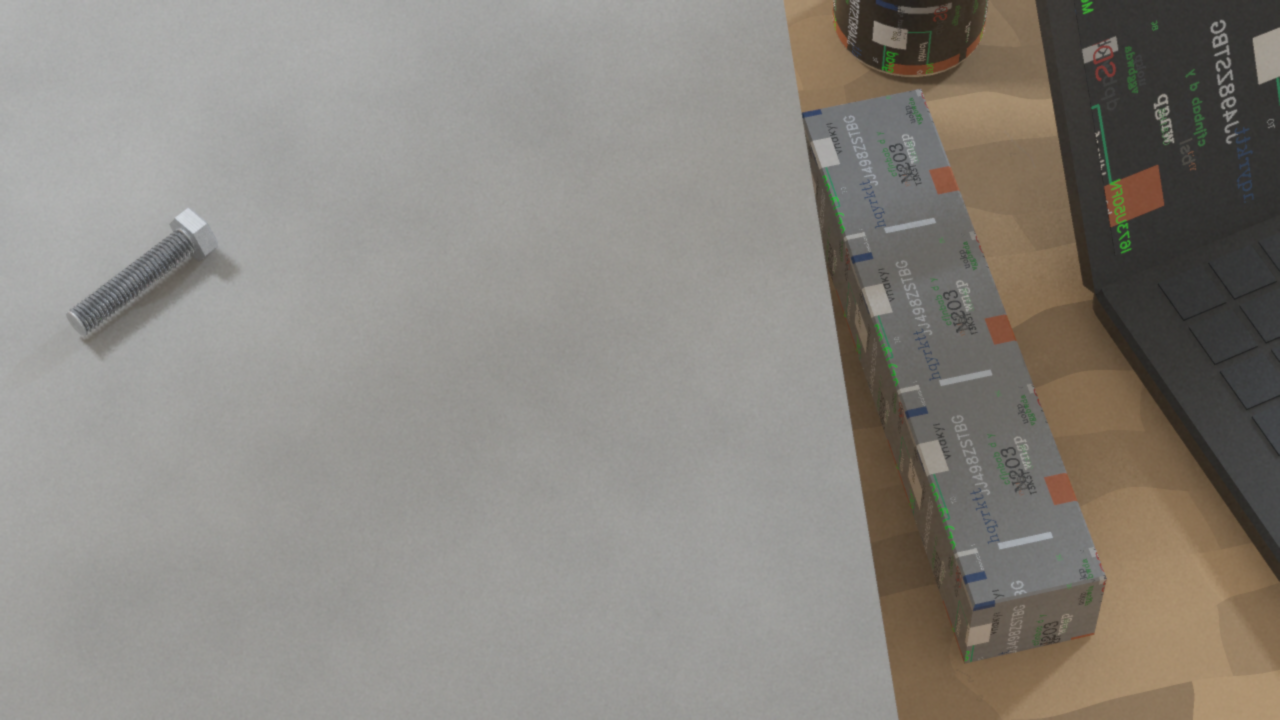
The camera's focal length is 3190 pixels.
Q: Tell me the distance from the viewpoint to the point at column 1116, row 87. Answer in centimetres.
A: 100.2
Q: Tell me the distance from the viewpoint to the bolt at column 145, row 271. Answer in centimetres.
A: 82.1
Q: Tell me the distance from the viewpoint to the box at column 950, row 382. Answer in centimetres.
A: 98.3
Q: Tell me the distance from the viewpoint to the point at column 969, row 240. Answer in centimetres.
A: 101.3
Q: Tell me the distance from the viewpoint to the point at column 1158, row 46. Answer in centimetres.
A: 100.2
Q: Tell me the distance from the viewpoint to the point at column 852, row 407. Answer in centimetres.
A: 102.0
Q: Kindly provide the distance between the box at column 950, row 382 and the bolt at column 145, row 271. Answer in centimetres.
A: 27.7
